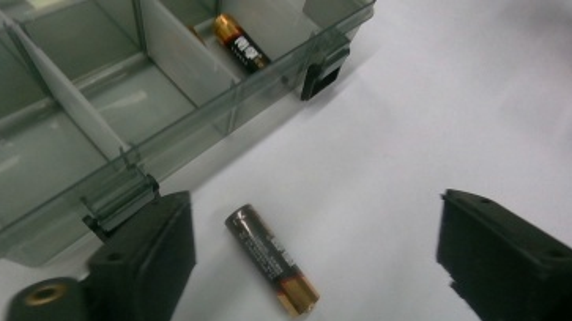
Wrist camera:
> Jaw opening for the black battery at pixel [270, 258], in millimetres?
13
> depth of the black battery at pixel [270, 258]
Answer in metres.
0.137
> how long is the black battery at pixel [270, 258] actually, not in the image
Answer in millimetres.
49
